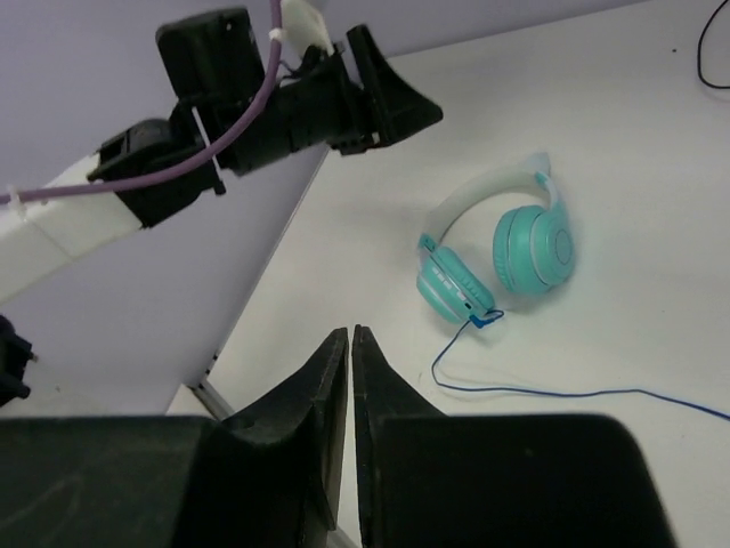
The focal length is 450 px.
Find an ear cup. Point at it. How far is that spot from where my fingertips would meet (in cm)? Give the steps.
Where the fingertips would meet: at (351, 335), depth ≈ 14.9 cm
Ear cup: at (518, 274), depth ≈ 40.4 cm
Ahead = object depth - fingertip depth = 40.4 - 14.9 = 25.5 cm
Right of the fingertips ≈ 14.1 cm
Down from the fingertips ≈ -2.2 cm
Straight-line distance = √(ahead² + right² + down²) = √(25.5² + 14.1² + (-2.2)²) = 29.2 cm
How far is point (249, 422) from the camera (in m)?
0.072
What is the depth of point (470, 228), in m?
0.549
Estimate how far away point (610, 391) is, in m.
0.373
